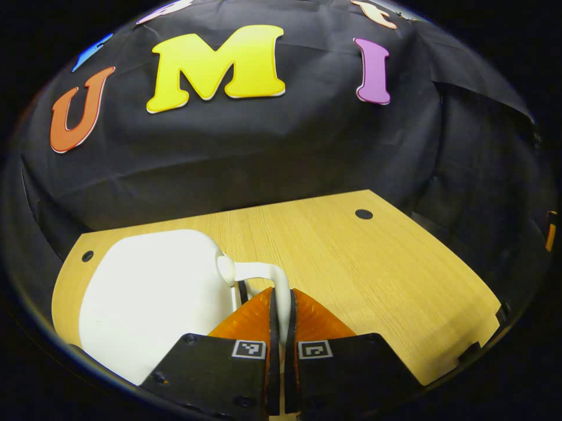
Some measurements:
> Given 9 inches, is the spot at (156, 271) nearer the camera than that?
yes
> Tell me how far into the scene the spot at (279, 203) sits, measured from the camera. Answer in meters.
It's about 0.551 meters away.
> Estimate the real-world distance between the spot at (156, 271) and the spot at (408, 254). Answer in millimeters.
About 462 millimeters apart.
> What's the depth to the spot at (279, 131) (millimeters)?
Roughly 431 millimeters from the viewpoint.
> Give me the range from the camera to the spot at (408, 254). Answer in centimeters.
The spot at (408, 254) sits about 34.4 centimeters away.
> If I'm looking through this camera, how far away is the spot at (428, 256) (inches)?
Estimated at 12.9 inches.
